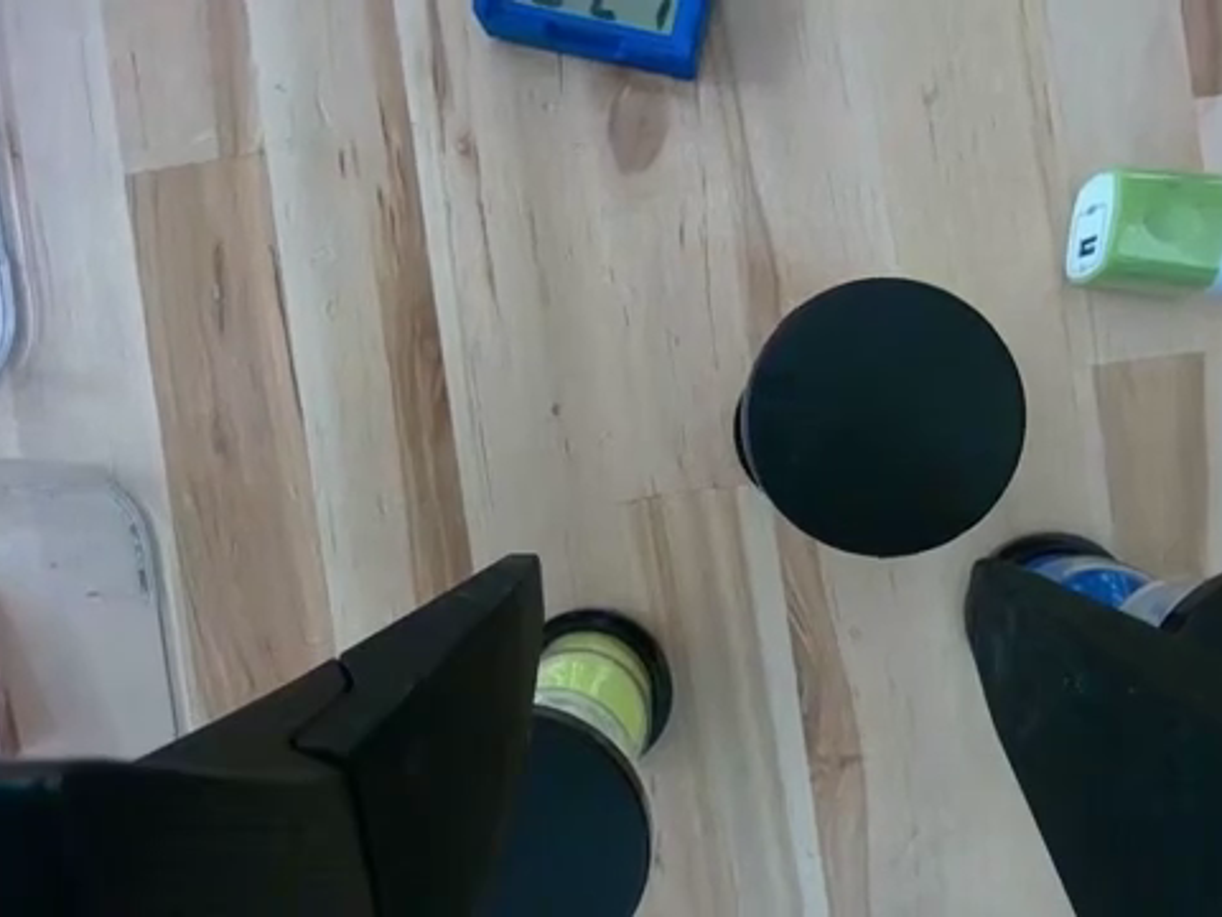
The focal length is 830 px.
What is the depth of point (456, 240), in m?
0.239
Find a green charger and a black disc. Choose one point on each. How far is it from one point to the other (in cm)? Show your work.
Green charger: at (1159, 230), depth ≈ 20.3 cm
Black disc: at (882, 416), depth ≈ 13.6 cm
Difference in the image plane ≈ 9.9 cm
Depth difference = 20.3 - 13.6 = 6.7 cm
Distance = √(difference in the image plane² + depth difference²) = √(9.9² + 6.7²) = 12.0 cm
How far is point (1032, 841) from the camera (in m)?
0.233
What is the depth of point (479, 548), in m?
0.240
